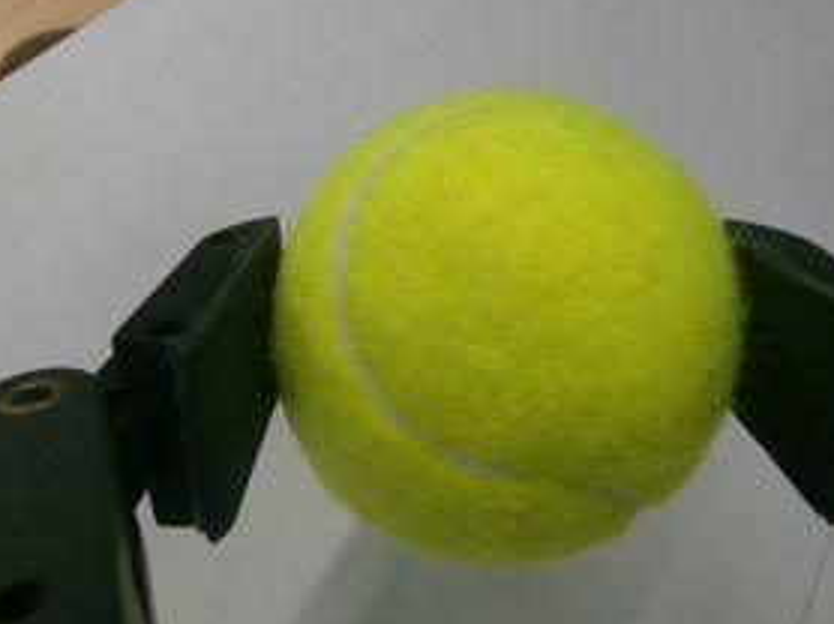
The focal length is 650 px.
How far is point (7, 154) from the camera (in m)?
0.213
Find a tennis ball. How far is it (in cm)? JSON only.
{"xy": [511, 307], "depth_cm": 8.3}
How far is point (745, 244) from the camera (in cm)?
10.0
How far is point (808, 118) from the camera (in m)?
0.242
